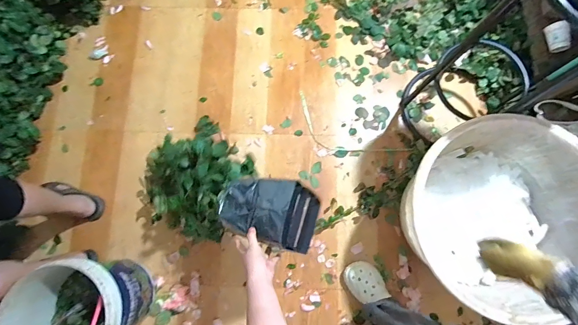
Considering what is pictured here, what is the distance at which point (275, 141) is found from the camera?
128.6 centimetres

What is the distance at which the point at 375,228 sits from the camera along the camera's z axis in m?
1.18

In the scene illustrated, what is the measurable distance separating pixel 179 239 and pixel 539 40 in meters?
1.60

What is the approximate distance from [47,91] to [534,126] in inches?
71.02

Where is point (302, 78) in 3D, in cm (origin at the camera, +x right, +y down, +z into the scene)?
(5.9, -37.0, 133.9)

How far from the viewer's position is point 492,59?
1.25 m

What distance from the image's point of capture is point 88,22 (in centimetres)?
139.0

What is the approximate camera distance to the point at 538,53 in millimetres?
1183

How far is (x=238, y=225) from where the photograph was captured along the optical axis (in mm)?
779

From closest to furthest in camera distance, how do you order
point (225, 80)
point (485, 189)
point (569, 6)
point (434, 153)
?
point (569, 6)
point (434, 153)
point (485, 189)
point (225, 80)

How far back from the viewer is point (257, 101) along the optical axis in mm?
1313

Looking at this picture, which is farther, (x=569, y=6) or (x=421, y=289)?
(x=421, y=289)

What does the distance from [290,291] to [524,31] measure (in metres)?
1.39

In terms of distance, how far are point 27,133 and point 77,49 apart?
47.4 cm

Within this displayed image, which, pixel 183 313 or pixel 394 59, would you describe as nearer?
pixel 183 313

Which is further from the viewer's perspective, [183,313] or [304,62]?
[304,62]

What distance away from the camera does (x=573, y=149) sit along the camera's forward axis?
2.839ft

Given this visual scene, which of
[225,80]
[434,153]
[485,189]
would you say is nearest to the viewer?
[434,153]

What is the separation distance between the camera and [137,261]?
1.15 meters

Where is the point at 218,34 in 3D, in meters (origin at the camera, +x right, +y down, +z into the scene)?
(-0.323, -0.580, 1.376)

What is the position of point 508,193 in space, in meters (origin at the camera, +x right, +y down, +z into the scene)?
(0.763, 0.107, 1.053)

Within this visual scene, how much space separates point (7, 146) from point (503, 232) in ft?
5.94

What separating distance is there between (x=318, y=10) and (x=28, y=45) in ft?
3.97
